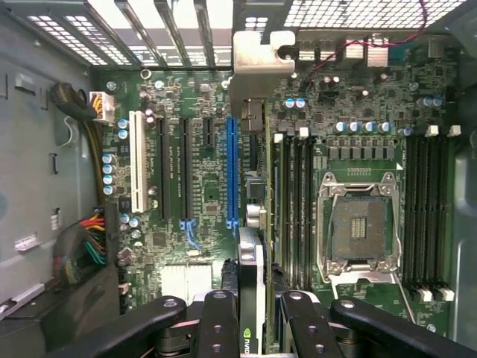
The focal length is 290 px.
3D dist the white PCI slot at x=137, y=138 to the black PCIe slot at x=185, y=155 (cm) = 4
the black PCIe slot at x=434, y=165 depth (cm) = 27
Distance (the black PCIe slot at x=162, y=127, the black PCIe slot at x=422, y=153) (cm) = 23
